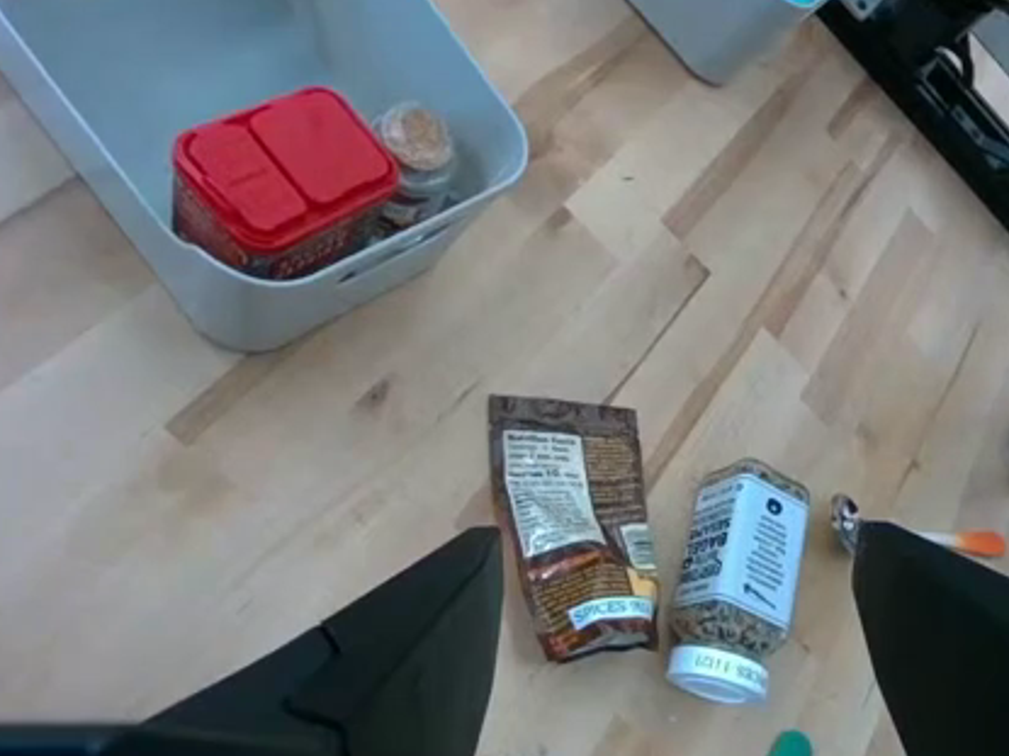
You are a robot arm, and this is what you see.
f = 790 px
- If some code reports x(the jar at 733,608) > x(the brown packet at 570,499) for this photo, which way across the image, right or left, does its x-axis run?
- Right
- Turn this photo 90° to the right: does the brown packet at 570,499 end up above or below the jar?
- Above
